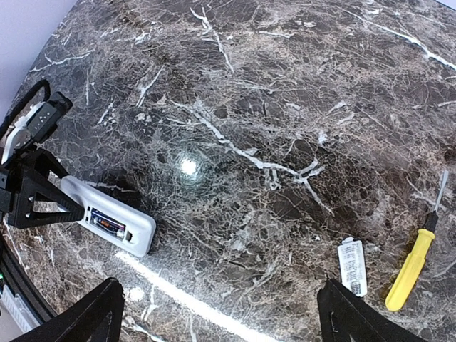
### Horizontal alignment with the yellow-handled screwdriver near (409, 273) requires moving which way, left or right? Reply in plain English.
Going by the photo, right.

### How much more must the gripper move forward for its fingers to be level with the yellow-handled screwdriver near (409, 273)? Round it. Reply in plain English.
Still 5 centimetres.

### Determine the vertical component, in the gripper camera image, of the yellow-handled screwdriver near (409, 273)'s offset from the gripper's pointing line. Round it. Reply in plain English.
Around 7 centimetres down, I think.

